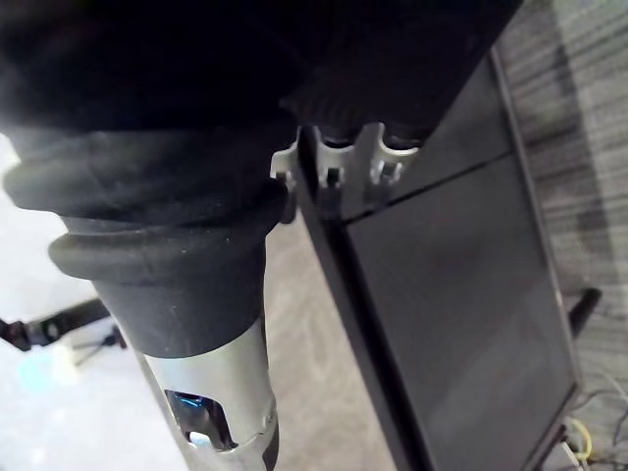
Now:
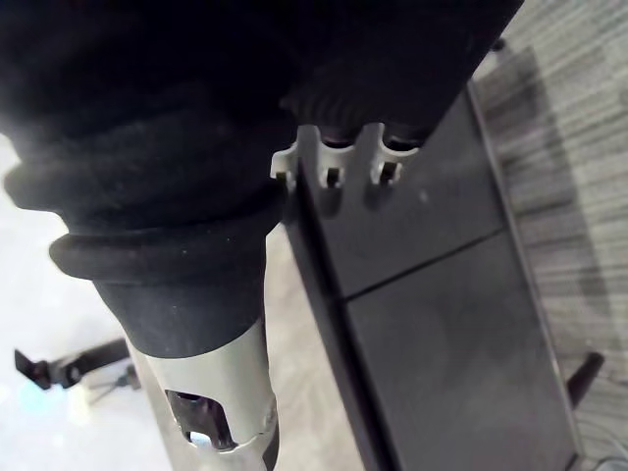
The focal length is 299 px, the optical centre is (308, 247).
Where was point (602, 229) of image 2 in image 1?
[607, 156]
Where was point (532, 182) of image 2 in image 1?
[535, 110]
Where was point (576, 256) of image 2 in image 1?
[578, 189]
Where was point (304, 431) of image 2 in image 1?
[305, 361]
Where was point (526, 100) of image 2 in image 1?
[531, 17]
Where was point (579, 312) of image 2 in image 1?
[577, 247]
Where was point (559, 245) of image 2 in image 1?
[561, 178]
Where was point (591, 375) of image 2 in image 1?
[588, 310]
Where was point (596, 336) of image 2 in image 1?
[593, 270]
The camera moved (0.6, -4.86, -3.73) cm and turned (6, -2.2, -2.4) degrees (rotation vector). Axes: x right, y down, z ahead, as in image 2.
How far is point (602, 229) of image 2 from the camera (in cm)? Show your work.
In image 1: (607, 156)
Lens distortion: small
Without the rotation = (607, 156) rotated by (-6, 2.2, 2.4) degrees = (626, 199)
Shift in y = 199 − 229 = -30 px
Pixels from centre = 199 − 247 = -48 px
Depth = (focal length × move down − pixels from centre × move ahead) / shift = (299 × (-4.86) − (-48) × (-3.73)) / (-30) = (-1453.14 − 179.04) / (-30) = -1632.18 / (-30) = 54.4 cm
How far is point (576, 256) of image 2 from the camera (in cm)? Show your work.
In image 1: (578, 189)
Lens distortion: small
Without the rotation = (578, 189) rotated by (-6, 2.2, 2.4) degrees = (597, 231)
Shift in y = 231 − 256 = -25 px
Pixels from centre = 231 − 247 = -16 px
Depth = (focal length × move down − pixels from centre × move ahead) / shift = (299 × (-4.86) − (-16) × (-3.73)) / (-25) = (-1453.14 − 59.68) / (-25) = -1512.82 / (-25) = 60.5 cm
